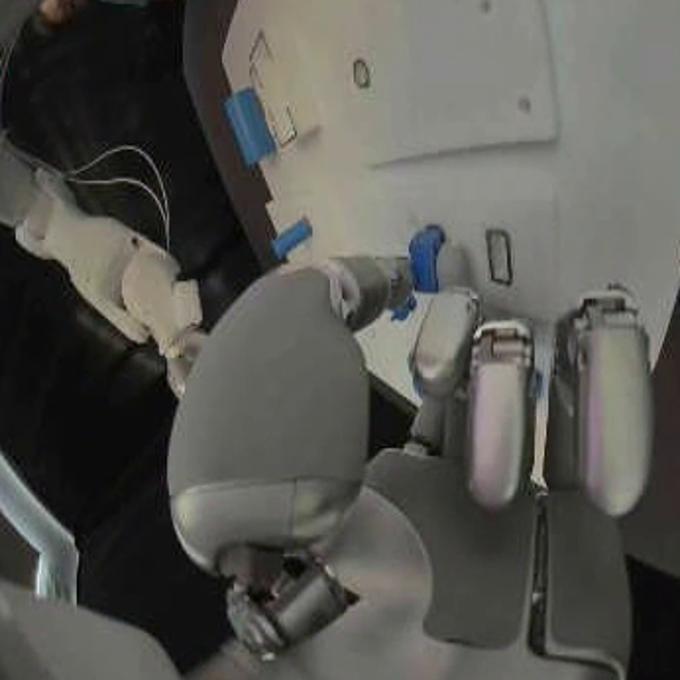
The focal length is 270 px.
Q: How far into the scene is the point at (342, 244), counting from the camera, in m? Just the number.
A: 0.222
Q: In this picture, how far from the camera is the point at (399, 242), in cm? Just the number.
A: 15.8
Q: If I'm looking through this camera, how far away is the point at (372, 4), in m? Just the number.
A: 0.077
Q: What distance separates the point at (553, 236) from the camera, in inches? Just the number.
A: 3.0
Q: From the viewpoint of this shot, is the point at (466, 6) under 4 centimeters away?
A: no
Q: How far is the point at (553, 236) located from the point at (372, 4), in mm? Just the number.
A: 114
